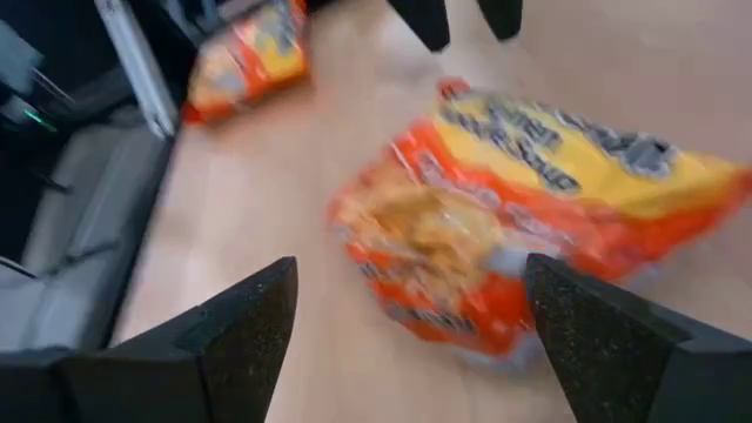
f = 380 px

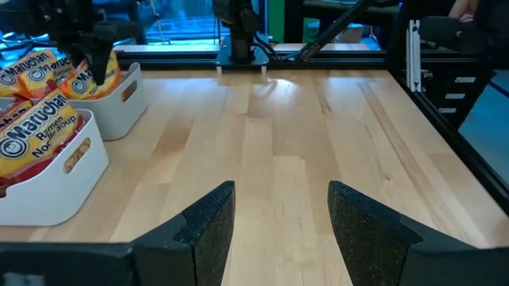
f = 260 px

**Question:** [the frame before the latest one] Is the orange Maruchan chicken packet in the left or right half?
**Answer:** left

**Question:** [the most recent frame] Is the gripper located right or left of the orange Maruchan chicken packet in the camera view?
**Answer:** right

